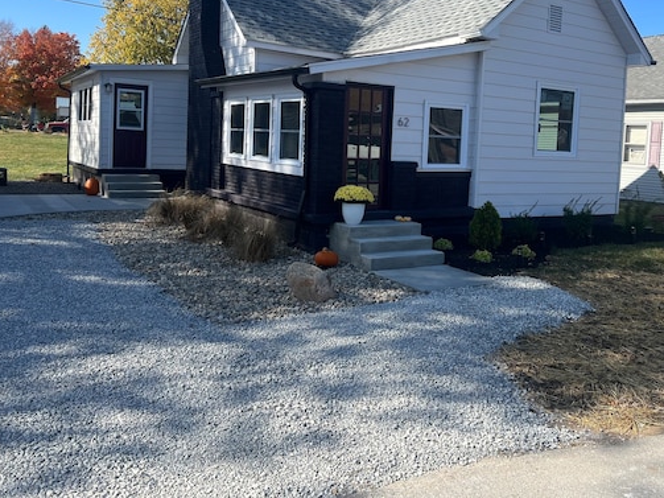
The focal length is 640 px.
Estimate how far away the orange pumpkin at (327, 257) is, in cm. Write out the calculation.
Edge pixels: (313, 258), (338, 258)
True span ~ 32.9 cm
Span in the image = 338 - 313 = 25 px
Distance = focal length * true span / span in the image = 640 * 32.9 / 25 = 842.2 cm
